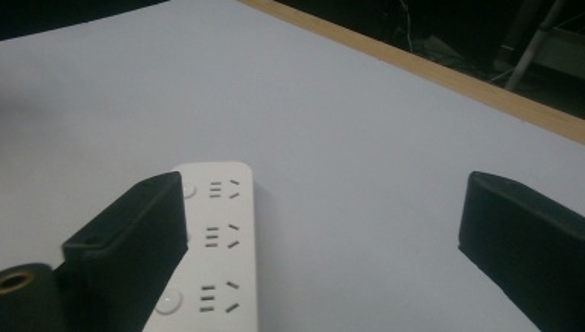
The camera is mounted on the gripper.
Question: Next, the distance between the power strip located at (215, 241) and the spot at (379, 58).
Answer: 16 inches

Question: Which has more distance from the camera: the spot at (537, 105) or the power strip located at (215, 241)?
Answer: The spot at (537, 105)

Question: From this vantage point, how far off is the spot at (229, 28)?
Answer: 22 inches

Question: Find out if the spot at (379, 58) is farther than 14 inches from the camera
Answer: Yes

Question: how far apart the spot at (229, 28) and the spot at (437, 305)
Answer: 20 inches

Question: Please tell me the depth of the spot at (356, 12) as seen from the camera.
Answer: 70 inches

